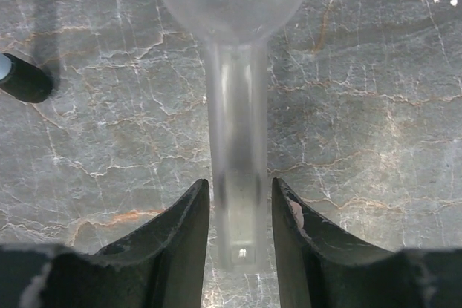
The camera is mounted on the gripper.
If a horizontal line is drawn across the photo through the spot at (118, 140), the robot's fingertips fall below it.
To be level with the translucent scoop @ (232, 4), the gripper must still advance 68 mm.
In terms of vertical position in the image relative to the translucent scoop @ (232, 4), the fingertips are further down.
